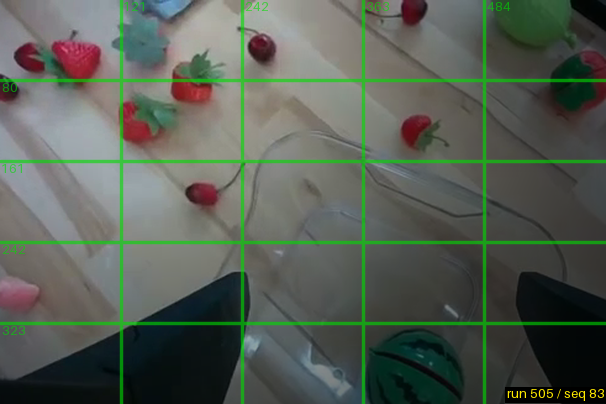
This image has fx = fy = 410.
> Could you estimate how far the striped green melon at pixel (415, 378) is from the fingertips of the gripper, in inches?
5.6in
